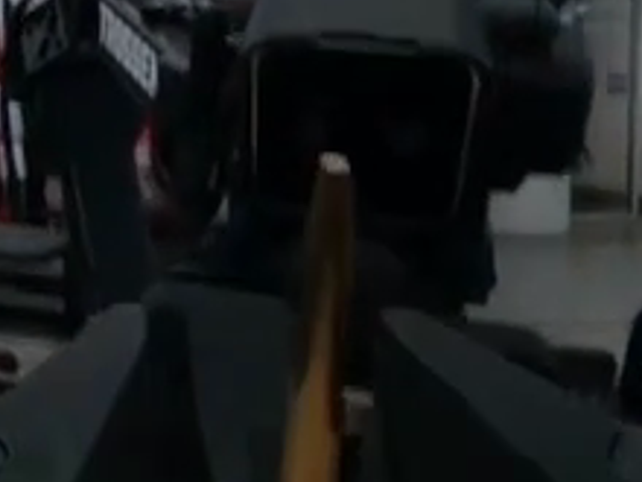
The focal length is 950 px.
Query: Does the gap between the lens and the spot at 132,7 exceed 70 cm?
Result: No
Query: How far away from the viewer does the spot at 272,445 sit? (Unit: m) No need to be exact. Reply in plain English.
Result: The range from the camera to the spot at 272,445 is 0.15 m.
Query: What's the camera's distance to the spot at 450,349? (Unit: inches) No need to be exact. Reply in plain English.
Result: The camera is separated from the spot at 450,349 by 4 in.
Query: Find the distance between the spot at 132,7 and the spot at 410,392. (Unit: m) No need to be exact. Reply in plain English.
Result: The actual distance between the spot at 132,7 and the spot at 410,392 is close to 0.37 m.
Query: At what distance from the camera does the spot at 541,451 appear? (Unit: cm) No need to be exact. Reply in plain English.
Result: Relative to the camera, the spot at 541,451 sits at a depth of 7 cm.
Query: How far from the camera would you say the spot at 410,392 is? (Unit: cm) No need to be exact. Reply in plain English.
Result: Along the camera's viewing axis, the spot at 410,392 is 10 cm out.
